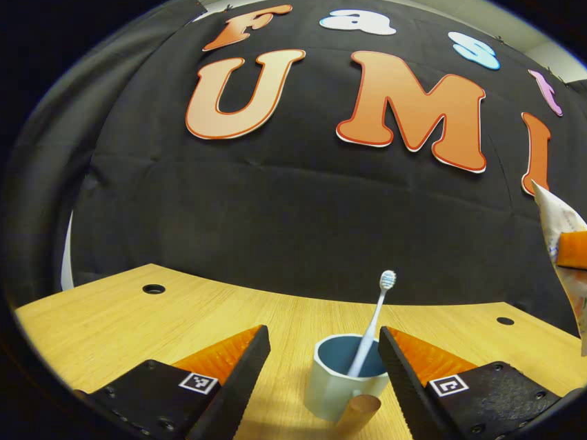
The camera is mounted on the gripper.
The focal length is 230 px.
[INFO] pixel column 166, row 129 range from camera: 52.0 centimeters
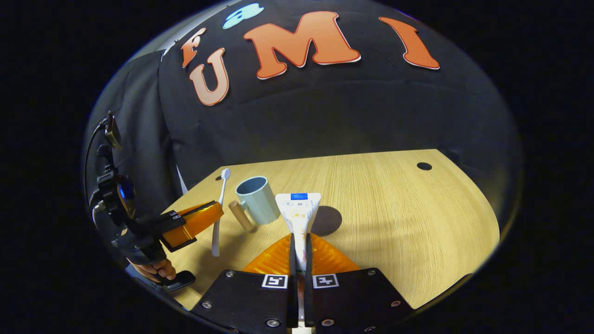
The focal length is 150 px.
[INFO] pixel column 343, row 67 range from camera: 32.5 centimeters
